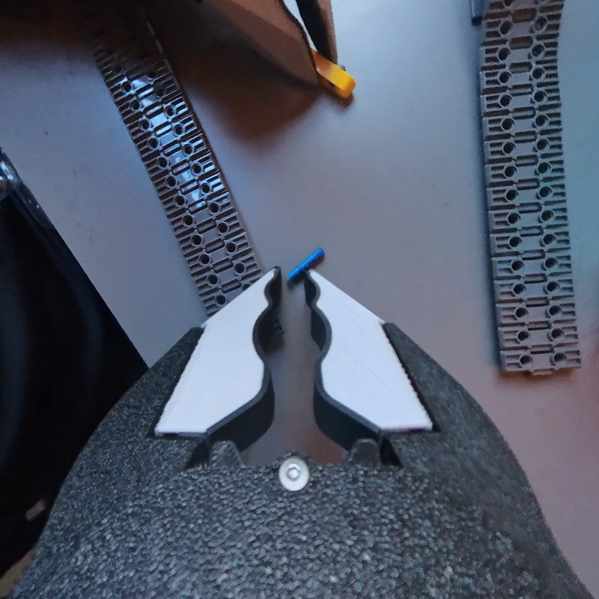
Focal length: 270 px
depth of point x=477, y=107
The camera is 14.9 cm from point x=477, y=107.
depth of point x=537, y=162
The camera is 14.0 cm from point x=537, y=162.
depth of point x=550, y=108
The camera is 14.0 cm from point x=550, y=108.
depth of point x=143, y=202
The camera is 15.9 cm from point x=143, y=202.
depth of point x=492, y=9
The camera is 13.8 cm from point x=492, y=9.
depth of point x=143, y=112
The camera is 15.5 cm from point x=143, y=112.
